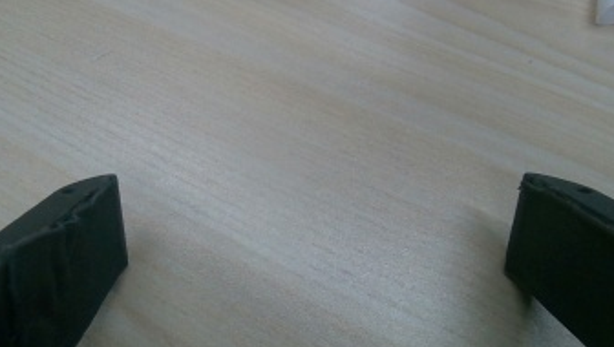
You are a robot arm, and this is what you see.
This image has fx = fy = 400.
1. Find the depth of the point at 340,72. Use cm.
roughly 12.4 centimeters
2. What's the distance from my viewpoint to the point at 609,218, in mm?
roughly 67 millimeters
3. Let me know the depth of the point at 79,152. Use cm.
roughly 10.8 centimeters
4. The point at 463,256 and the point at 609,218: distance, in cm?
roughly 3.9 centimeters
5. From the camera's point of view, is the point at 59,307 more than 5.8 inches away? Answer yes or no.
no
